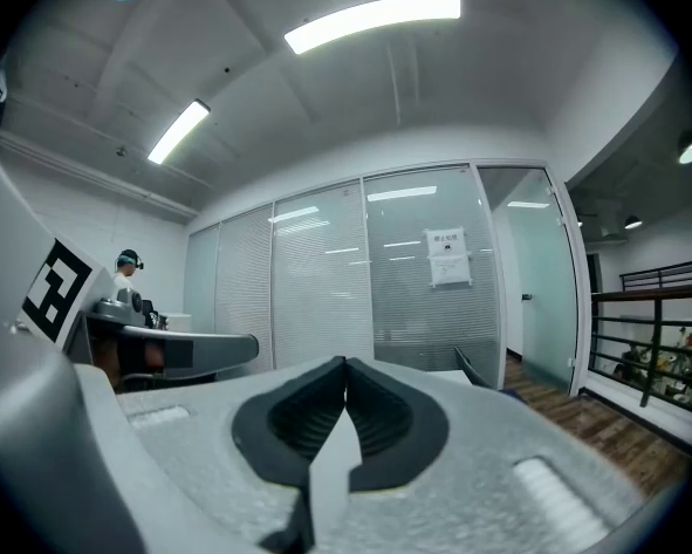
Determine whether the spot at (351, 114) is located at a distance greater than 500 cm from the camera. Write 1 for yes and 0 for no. 0
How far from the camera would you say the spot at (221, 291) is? approx. 225.6 cm
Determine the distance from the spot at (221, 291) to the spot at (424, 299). approx. 260.2 cm
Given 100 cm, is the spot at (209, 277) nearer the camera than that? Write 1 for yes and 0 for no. 0
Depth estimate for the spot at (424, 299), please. approx. 144.7 cm
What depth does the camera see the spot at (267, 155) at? approx. 230.8 cm
